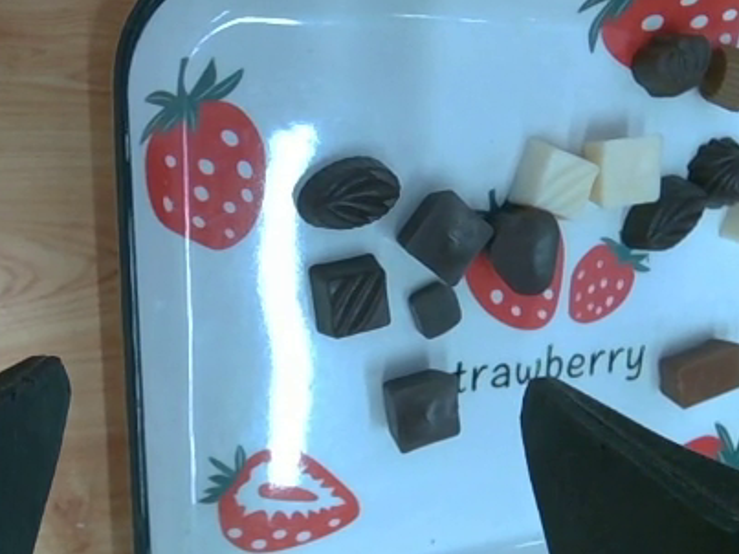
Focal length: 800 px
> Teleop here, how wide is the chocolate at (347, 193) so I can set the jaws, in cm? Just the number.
2.5
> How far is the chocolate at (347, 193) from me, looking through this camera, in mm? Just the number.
279
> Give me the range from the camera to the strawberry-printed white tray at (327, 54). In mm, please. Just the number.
273
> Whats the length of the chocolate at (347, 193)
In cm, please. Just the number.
3.5
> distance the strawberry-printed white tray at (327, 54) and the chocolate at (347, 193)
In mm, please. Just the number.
48
